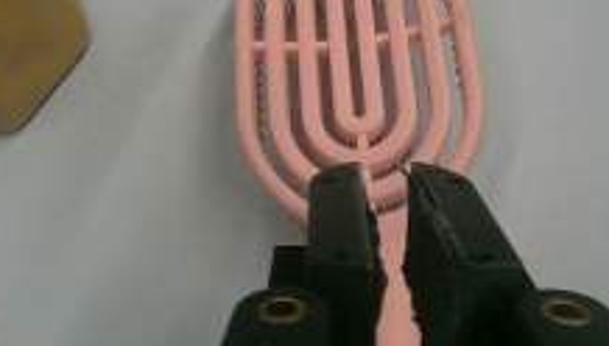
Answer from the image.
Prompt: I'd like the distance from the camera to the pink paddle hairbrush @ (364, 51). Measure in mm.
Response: It's about 188 mm away.

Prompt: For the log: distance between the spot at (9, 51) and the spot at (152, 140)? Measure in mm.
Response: My estimate is 53 mm.

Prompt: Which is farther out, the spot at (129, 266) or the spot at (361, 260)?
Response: Looks like the spot at (129, 266).

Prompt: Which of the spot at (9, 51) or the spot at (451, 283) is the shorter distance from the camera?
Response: The spot at (451, 283) is the nearer one.

